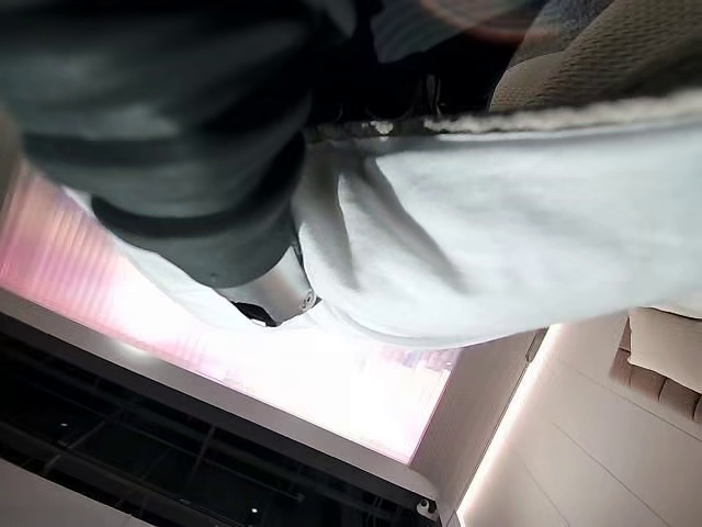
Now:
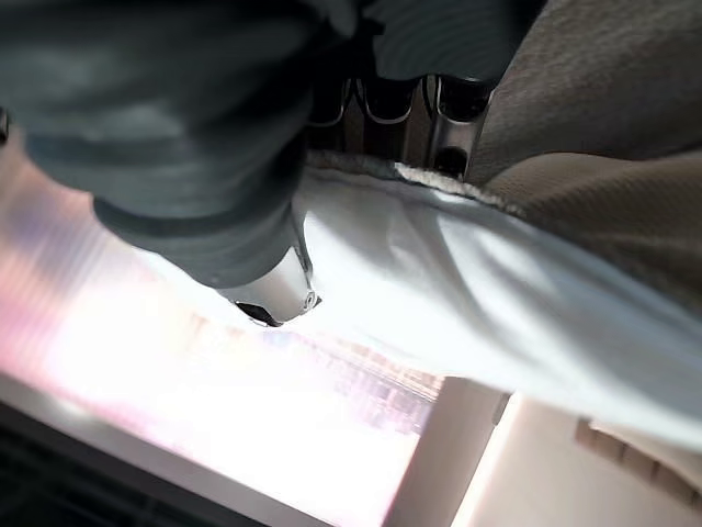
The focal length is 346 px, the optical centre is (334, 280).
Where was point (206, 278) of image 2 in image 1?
on the gripper
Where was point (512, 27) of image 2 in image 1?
moved
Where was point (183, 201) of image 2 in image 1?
on the gripper
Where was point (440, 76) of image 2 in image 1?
moved
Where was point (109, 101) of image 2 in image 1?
on the gripper
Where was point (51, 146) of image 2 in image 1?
on the gripper
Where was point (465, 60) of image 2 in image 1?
moved
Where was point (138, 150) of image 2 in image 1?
on the gripper
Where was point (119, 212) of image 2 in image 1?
on the gripper
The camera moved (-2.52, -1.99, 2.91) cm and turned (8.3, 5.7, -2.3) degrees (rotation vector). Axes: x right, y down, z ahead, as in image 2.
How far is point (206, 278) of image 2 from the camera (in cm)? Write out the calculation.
Same point in image 1: it moves with the camera, so can't triangulate
Depth ≈ 9.8 cm
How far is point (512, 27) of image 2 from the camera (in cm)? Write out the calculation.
Same point in image 1: it moved, so can't triangulate
Depth ≈ 7.5 cm
